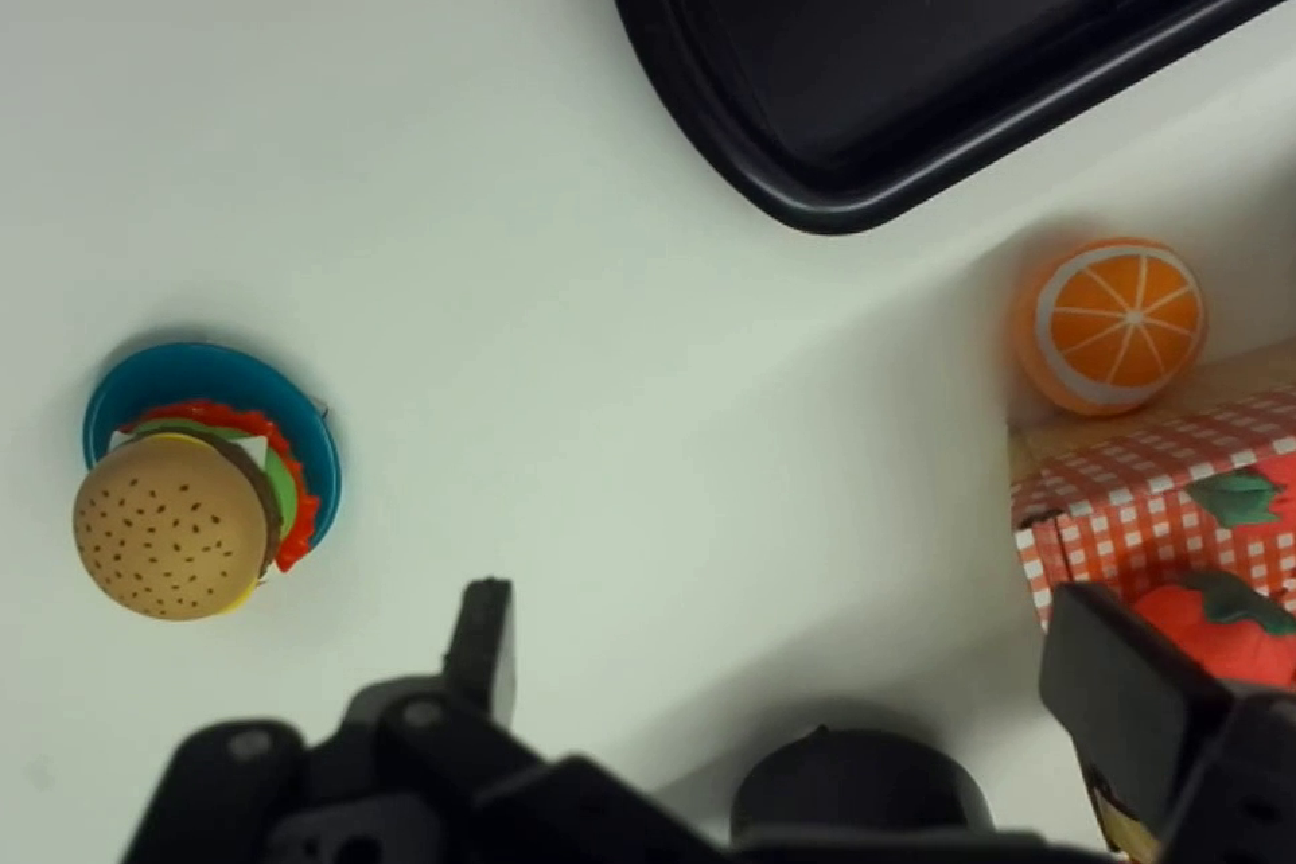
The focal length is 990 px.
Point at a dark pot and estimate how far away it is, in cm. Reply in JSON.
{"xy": [856, 785], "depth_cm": 38.4}
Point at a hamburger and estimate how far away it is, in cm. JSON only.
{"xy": [170, 525], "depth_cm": 32.7}
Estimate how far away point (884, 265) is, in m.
0.347
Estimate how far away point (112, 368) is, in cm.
36.5
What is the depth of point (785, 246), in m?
0.345
